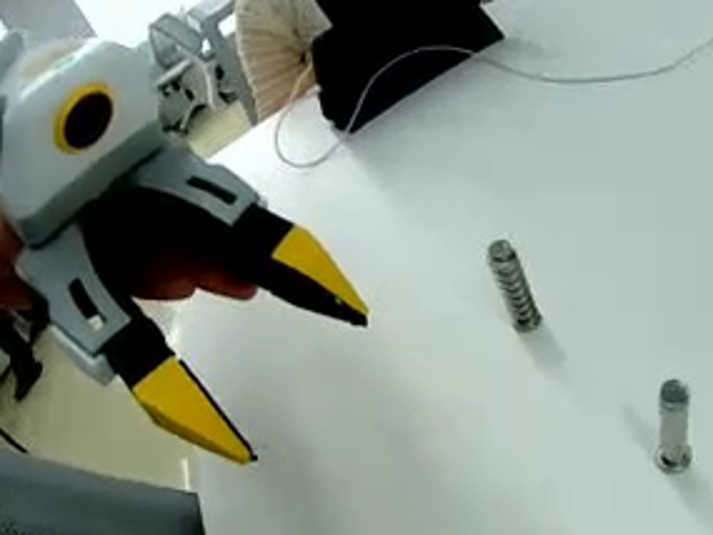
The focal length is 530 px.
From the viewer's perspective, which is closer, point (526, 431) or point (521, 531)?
point (521, 531)

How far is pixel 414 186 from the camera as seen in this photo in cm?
42.9

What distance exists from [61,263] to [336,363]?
0.187m

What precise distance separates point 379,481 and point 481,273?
0.467 ft

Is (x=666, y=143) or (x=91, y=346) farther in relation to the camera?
(x=666, y=143)

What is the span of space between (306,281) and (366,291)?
0.156m

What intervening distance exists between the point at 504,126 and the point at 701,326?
267 millimetres

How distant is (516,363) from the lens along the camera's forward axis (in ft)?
0.862

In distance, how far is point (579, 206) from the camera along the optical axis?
32.3cm

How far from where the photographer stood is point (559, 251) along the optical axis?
0.303 metres

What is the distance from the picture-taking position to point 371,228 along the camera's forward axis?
1.363ft

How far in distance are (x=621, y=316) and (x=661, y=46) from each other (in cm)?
35.5

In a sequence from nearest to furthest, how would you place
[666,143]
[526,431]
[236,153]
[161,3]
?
[526,431], [666,143], [236,153], [161,3]

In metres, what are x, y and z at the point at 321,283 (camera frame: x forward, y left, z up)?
(0.209, 0.014, -0.006)

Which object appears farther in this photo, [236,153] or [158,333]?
[236,153]

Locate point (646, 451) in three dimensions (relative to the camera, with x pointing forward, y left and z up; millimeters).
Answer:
(195, -126, -79)

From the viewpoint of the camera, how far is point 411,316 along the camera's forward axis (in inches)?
12.81

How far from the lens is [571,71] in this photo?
18.15 inches

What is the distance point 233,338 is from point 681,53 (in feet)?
1.567

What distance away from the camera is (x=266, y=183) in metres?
0.581

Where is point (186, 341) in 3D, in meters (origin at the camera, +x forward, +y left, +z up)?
(0.444, 0.151, -0.057)

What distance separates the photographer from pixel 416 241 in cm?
37.6

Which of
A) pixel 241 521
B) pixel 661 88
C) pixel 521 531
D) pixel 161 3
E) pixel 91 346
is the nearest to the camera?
pixel 91 346
